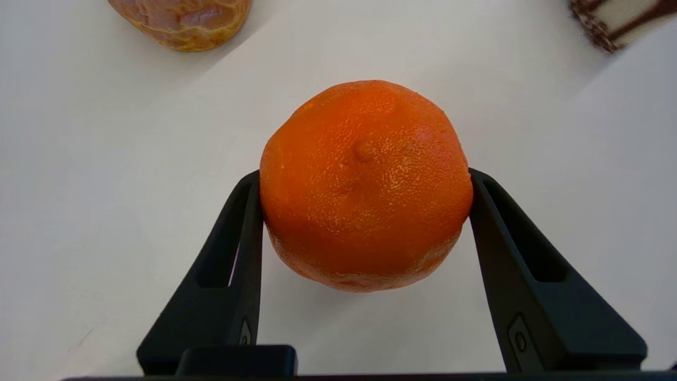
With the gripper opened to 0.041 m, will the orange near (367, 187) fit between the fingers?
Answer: No.
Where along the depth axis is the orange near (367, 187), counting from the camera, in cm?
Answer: 8.8 cm.
